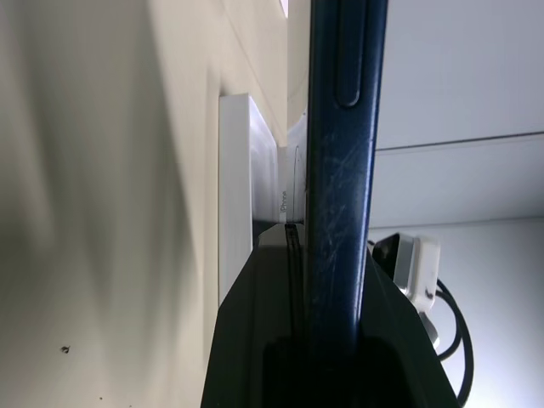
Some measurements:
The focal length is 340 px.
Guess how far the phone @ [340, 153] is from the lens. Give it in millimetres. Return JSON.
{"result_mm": 57}
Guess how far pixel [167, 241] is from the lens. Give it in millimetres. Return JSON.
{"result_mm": 166}
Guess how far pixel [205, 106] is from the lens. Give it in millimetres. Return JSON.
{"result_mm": 236}
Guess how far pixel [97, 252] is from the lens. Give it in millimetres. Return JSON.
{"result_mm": 117}
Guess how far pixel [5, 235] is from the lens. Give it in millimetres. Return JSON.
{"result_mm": 84}
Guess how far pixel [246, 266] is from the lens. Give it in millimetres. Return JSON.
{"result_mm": 74}
